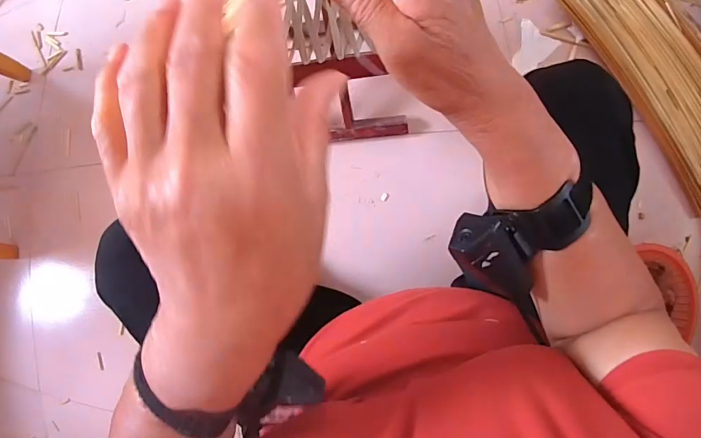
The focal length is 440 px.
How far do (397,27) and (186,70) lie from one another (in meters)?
0.110

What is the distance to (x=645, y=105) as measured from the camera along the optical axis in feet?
2.415

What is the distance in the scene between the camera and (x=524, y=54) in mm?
804

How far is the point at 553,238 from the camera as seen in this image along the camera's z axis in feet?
0.851

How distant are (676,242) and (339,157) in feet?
2.433

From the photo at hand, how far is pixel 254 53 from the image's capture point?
135 millimetres

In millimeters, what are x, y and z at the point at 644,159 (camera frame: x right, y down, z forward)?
(618, -109, 762)

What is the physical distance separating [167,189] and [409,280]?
718mm

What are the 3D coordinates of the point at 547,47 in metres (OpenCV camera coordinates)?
(0.419, -0.350, 0.802)

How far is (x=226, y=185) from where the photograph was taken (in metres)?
0.134

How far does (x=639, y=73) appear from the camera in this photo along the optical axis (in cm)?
73.0

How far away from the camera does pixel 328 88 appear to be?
180 millimetres

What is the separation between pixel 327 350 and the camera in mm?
404

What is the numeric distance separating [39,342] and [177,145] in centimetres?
111.9

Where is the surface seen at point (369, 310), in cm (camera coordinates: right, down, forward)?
(2.0, 9.4, 44.5)

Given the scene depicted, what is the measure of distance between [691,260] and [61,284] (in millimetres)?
1519

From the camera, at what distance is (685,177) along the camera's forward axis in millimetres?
725
